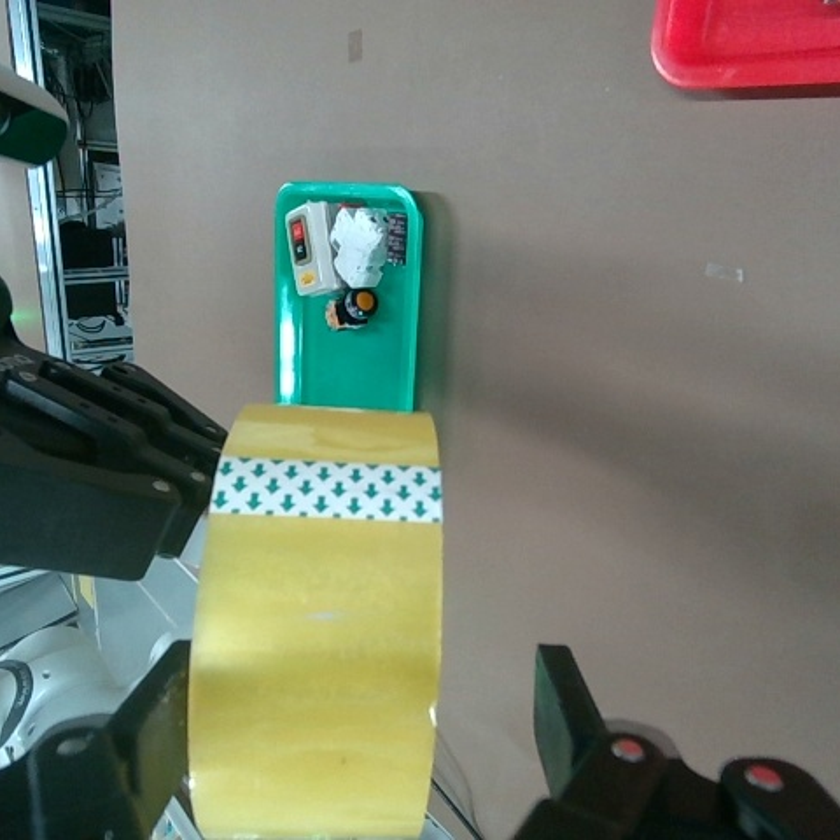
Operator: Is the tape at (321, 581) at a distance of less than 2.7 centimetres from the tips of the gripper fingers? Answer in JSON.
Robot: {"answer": false}
